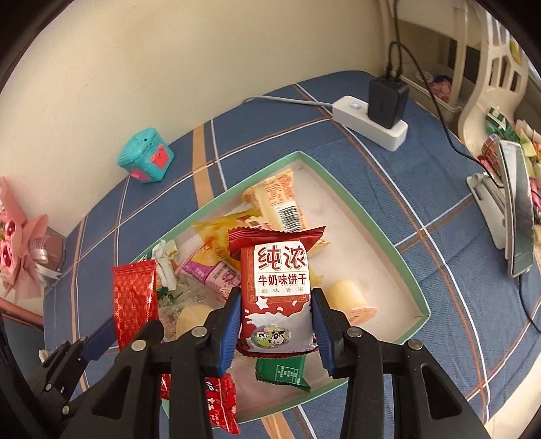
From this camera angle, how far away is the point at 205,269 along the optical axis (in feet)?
0.617

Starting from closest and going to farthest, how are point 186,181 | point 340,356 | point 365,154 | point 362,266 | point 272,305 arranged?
point 340,356 < point 272,305 < point 362,266 < point 365,154 < point 186,181

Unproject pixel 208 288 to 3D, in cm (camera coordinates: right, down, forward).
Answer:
(-6.3, 4.9, 18.9)

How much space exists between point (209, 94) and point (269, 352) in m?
0.450

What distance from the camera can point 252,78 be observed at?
0.339m

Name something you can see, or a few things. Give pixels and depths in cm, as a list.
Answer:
- biscuit packet (276, 297): 11.2 cm
- tray (350, 237): 21.0 cm

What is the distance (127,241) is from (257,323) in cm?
32.2

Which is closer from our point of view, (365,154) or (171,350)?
(171,350)

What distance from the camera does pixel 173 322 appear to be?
190 millimetres

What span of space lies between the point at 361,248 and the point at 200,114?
40.8 cm

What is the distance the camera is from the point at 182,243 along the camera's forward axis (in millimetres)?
264

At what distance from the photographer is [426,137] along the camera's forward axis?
236 millimetres

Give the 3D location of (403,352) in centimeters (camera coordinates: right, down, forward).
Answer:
(5.3, 4.7, 6.3)

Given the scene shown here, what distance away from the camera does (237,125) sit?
0.342 m

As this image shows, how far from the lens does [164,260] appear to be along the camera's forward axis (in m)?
0.212

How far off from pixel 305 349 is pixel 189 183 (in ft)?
0.969

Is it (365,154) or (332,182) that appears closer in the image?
(332,182)

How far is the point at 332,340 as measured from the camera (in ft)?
0.242
